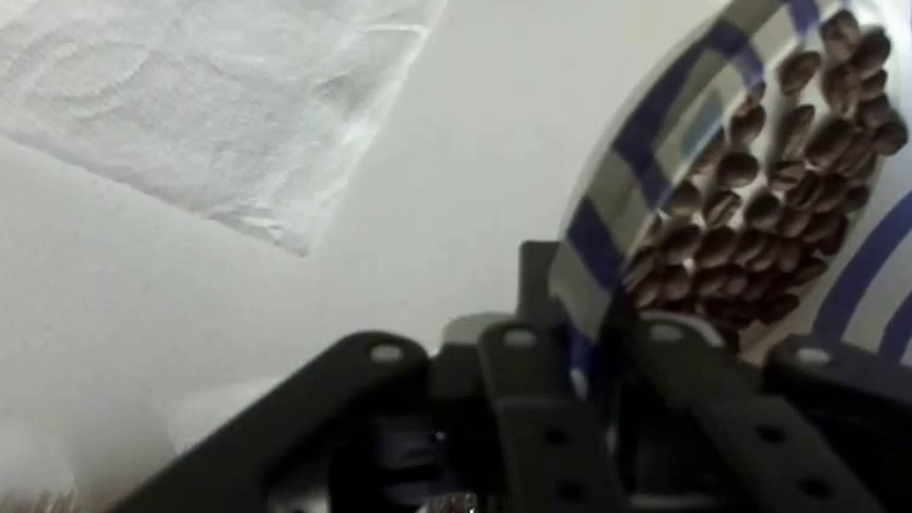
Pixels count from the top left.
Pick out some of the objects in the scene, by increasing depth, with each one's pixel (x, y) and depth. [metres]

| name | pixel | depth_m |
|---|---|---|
| brown coffee bean | [841, 33] | 0.171 |
| brown coffee bean | [800, 68] | 0.173 |
| brown coffee bean | [873, 52] | 0.175 |
| brown coffee bean | [841, 90] | 0.180 |
| brown coffee bean | [739, 168] | 0.180 |
| brown coffee bean | [721, 206] | 0.183 |
| brown coffee bean | [679, 242] | 0.184 |
| brown coffee bean | [783, 176] | 0.186 |
| brown coffee bean | [830, 141] | 0.186 |
| brown coffee bean | [889, 138] | 0.189 |
| brown coffee bean | [716, 248] | 0.189 |
| brown coffee bean | [764, 211] | 0.189 |

